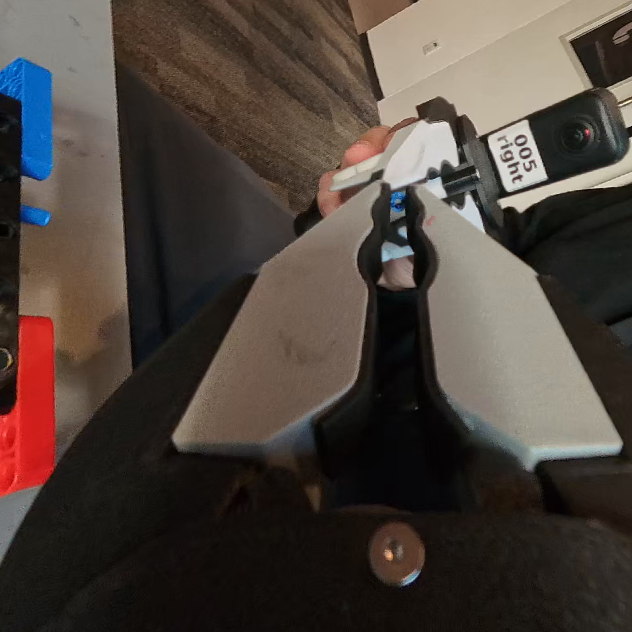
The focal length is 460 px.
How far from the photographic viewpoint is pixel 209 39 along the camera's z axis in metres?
1.495

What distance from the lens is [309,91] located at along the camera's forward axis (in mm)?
2010

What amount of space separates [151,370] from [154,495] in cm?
2.2

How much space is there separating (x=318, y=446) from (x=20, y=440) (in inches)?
3.48

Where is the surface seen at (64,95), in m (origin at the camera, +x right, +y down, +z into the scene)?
(-0.092, -0.085, 0.181)

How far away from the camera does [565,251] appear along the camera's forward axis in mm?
348

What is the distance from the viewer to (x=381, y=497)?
0.303 m

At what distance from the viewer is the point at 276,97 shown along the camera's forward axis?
1.742m

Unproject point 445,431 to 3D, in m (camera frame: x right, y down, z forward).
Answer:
(0.021, 0.017, 0.073)

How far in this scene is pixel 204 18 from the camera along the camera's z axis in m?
1.501

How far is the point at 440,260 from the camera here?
0.095m

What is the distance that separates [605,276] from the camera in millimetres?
313

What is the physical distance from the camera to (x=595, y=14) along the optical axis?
2014mm

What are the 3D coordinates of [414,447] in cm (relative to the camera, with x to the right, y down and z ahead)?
(6.5, 7.9, 30.2)
